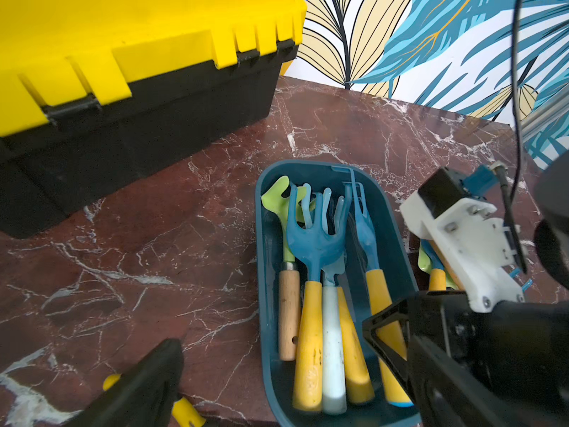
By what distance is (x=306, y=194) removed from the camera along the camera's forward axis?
0.284m

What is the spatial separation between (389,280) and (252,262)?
163 mm

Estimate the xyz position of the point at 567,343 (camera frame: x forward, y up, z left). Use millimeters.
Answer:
(99, -53, -124)

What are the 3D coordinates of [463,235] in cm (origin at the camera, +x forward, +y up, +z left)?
(15.8, -1.4, -12.2)

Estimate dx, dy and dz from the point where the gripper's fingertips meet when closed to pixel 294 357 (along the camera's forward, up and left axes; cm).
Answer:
(13.3, -7.9, -0.6)

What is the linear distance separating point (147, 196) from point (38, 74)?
0.154 meters

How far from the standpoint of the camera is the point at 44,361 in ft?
0.668

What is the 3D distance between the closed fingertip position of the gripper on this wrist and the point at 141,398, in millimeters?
52

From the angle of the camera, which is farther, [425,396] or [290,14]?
[290,14]

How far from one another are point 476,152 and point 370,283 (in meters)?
0.487

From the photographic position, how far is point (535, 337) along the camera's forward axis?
10.9 centimetres

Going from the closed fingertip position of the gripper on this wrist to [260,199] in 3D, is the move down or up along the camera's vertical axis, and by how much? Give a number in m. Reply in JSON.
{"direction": "up", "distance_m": 0.064}

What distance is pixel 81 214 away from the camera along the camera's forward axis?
0.261 m

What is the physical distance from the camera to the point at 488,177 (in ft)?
0.491

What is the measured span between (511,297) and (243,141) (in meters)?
0.335

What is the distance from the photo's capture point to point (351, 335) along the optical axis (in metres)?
0.244

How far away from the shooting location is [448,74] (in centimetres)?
49.5

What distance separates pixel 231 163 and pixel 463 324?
0.978ft

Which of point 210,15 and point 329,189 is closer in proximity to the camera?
point 210,15

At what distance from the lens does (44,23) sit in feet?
0.468

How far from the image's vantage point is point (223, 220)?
298 millimetres

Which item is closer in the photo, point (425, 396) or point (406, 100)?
point (425, 396)

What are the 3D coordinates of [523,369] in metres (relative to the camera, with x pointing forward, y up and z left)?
(0.108, -0.069, -0.114)

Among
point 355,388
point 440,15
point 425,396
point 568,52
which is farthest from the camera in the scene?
point 568,52

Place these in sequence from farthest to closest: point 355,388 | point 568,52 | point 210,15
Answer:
point 568,52 > point 355,388 > point 210,15

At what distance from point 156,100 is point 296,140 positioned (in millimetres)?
226

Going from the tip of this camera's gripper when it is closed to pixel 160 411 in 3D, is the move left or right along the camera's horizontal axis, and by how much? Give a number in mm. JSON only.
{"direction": "left", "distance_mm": 47}
